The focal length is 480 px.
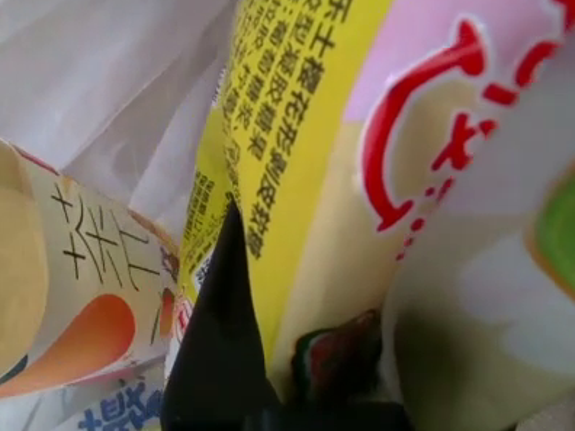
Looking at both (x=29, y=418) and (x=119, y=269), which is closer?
(x=119, y=269)

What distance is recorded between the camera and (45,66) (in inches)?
7.82

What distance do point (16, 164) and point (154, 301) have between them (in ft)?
0.214

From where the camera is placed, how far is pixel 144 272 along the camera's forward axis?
140 millimetres

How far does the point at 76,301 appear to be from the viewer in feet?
0.351

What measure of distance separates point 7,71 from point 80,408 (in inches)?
5.87

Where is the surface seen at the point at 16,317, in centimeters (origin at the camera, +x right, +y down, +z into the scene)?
(-5.4, 2.0, 9.3)

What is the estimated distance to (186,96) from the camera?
0.231 metres

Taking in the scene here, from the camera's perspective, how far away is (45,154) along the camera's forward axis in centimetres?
21.6

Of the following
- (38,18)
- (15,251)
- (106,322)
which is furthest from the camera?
(38,18)

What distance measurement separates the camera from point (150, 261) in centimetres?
14.6

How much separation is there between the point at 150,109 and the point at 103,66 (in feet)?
0.094

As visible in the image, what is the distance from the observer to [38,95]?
0.204m

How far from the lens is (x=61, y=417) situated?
205 mm

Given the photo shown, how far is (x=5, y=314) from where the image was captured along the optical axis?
9.1 cm

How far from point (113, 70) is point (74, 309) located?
138mm

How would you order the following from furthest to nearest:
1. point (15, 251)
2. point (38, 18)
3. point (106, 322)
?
point (38, 18), point (106, 322), point (15, 251)

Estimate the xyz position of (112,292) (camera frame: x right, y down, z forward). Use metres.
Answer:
(-0.046, 0.020, 0.122)

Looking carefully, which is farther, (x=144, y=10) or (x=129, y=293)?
(x=144, y=10)

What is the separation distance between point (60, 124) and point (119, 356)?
0.123 meters

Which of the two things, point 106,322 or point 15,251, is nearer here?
point 15,251

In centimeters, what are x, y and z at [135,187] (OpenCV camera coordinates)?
(-7.4, -1.3, 22.8)
